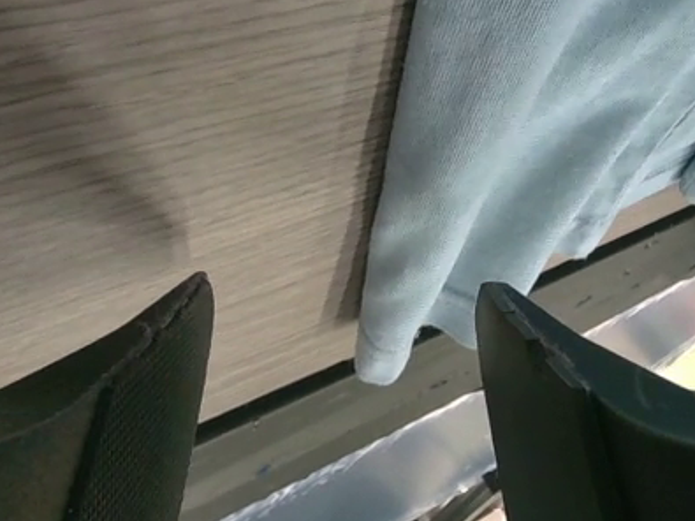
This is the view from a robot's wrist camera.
Prompt: Between the surface at <384, 249> and the surface at <303, 201>, what's the distance in centimeters? Leave out the unit.
Response: 3.0

Prompt: The surface at <532, 210> and the surface at <4, 108>: distance in centimeters? Leave out the unit.
Response: 14.5

Prompt: So how much further back is the surface at <361, 291> than the surface at <359, 104>, then in centimeters? Leave out the unit.
Response: 8.0

Prompt: Let me know the depth of the surface at <532, 210>. Measure in centimeters. Leave out the unit.
Response: 20.0

Prompt: How much farther into the scene does the surface at <458, 453> lie than the surface at <4, 108> in centimeters? Leave out the unit.
Response: 45.0

Prompt: Not the pixel distance, the real one: how far is the surface at <359, 104> from the surface at <361, 291> in centimeters? Leave out the unit.
Response: 9.0

